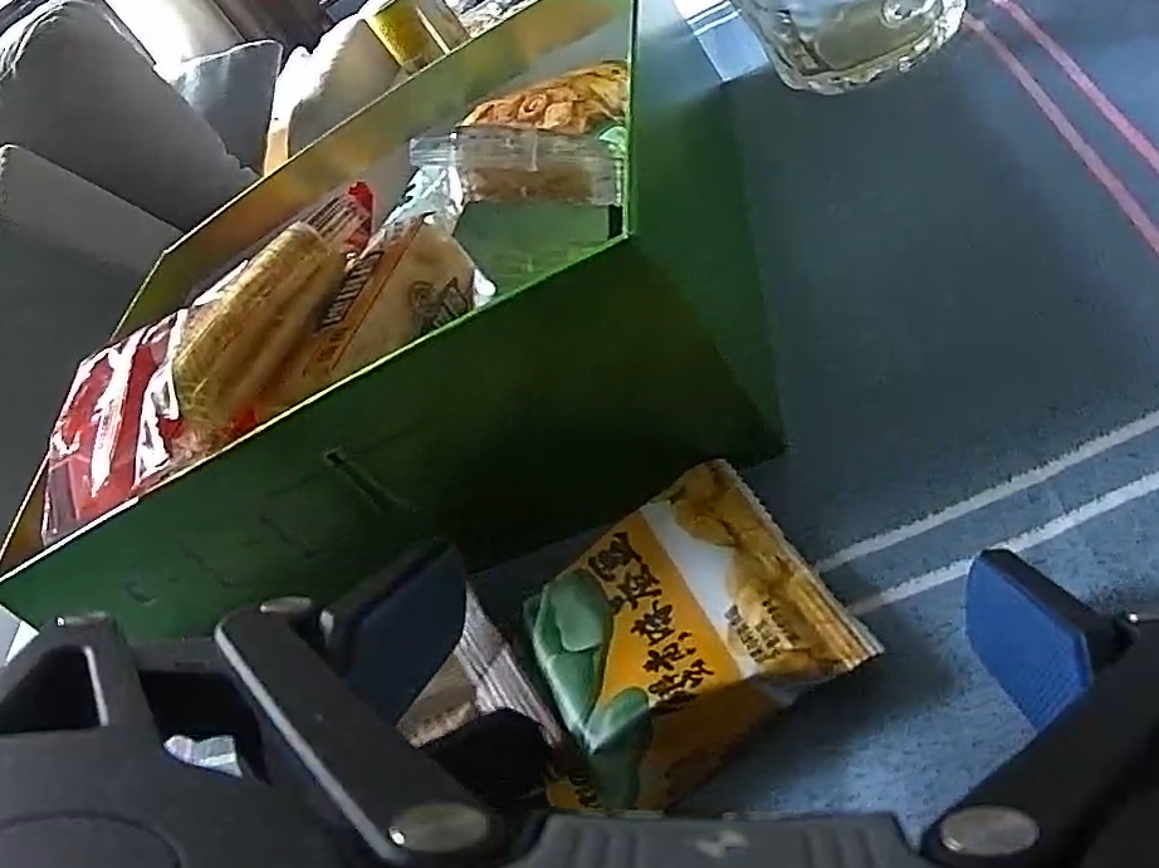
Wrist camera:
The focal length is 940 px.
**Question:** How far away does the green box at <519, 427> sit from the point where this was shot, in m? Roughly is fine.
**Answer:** About 0.20 m.

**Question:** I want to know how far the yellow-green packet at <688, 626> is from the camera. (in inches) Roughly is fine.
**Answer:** About 7 in.

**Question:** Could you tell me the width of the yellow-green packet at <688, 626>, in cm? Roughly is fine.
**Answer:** About 6 cm.

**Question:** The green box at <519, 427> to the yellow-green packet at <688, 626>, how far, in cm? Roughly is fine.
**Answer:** About 6 cm.

